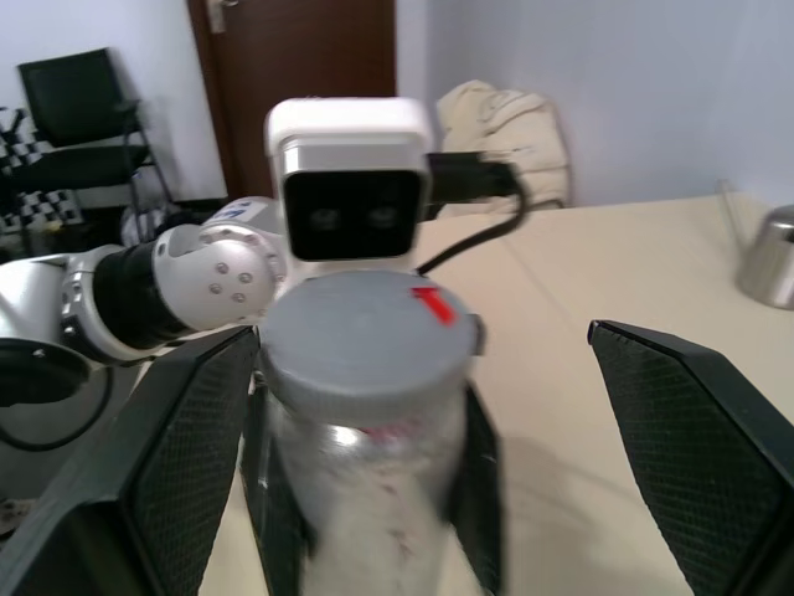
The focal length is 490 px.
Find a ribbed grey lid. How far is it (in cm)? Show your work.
Pixel: (360, 353)
Edge pixels: (264, 348), (474, 348)
Apparent size = 474 − 264 = 210 px
True size ≈ 4.0 cm
Distance from the camera = focal length × true size / apparent size = 490 × 4.0 / 210 = 9.3 cm
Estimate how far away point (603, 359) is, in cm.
9.8
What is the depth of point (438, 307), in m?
0.108
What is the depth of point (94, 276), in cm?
23.9
